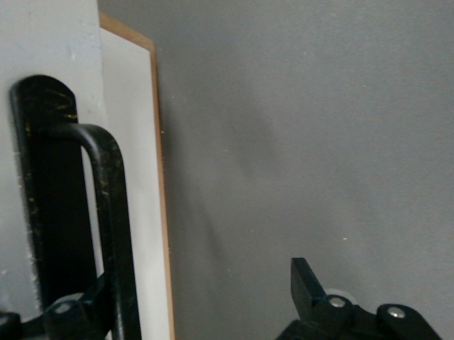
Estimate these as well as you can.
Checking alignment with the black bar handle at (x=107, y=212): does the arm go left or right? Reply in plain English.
From what I can see, left.

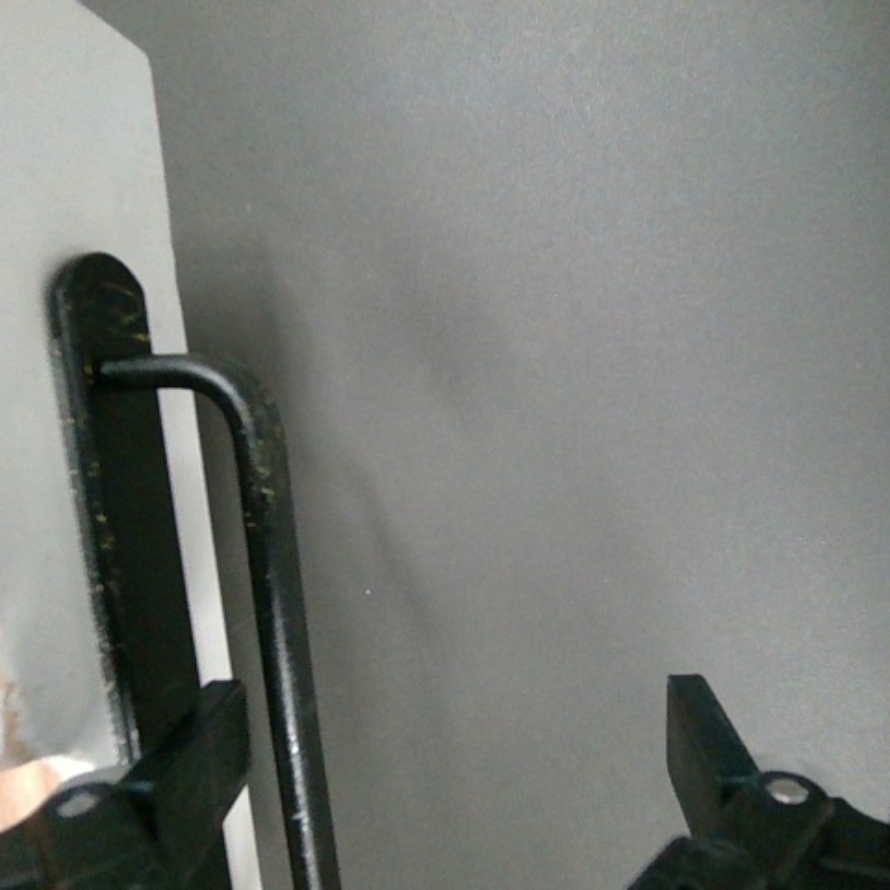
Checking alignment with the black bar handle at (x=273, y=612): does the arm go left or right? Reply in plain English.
From what I can see, left.

